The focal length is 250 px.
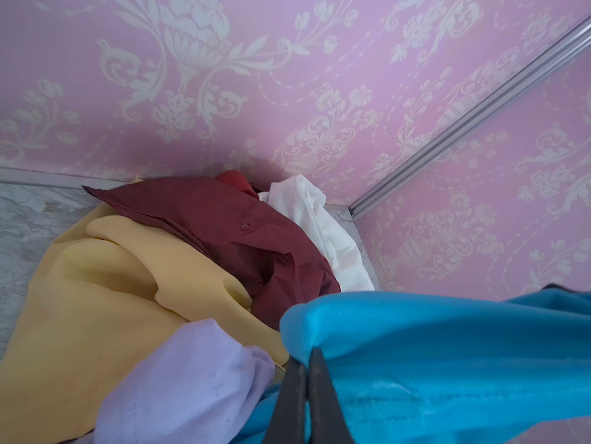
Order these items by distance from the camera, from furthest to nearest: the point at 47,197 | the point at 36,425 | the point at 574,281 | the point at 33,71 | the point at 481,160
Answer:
the point at 481,160
the point at 574,281
the point at 47,197
the point at 33,71
the point at 36,425

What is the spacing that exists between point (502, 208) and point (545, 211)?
0.073 meters

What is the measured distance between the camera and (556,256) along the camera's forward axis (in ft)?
1.563

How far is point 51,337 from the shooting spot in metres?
0.246

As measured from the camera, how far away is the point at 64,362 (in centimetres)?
24.6

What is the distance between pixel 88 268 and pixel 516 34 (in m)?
0.736

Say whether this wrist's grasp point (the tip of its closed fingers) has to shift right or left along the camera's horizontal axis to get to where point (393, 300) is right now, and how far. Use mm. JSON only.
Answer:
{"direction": "right", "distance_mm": 35}

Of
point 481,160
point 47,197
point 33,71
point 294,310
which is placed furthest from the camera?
point 481,160

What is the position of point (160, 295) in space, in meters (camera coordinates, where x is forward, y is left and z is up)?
(0.267, 0.140, -0.071)

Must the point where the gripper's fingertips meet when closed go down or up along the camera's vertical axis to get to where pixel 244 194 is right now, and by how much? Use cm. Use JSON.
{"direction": "up", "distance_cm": 9.2}

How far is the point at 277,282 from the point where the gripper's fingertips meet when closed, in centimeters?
21.4

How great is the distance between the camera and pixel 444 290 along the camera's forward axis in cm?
64.1

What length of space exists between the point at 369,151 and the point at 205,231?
1.404 feet

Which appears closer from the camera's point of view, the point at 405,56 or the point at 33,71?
the point at 33,71

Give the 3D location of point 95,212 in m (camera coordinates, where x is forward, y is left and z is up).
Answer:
(0.379, 0.291, 0.014)

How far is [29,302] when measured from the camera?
0.874 feet

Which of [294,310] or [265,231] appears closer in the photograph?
[294,310]

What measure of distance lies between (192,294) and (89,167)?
0.309 m

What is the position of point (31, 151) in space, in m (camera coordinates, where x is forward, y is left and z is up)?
(0.369, 0.370, 0.093)

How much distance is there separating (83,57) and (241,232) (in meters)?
0.258

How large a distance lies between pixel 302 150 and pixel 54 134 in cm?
38.7

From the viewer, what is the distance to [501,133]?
1.802 feet

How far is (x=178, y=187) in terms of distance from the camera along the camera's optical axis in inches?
17.57

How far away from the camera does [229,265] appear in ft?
1.102

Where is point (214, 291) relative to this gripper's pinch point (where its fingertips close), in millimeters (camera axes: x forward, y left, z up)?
(176, 90, -19)

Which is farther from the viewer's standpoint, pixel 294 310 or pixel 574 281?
pixel 574 281

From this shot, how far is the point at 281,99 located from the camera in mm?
408
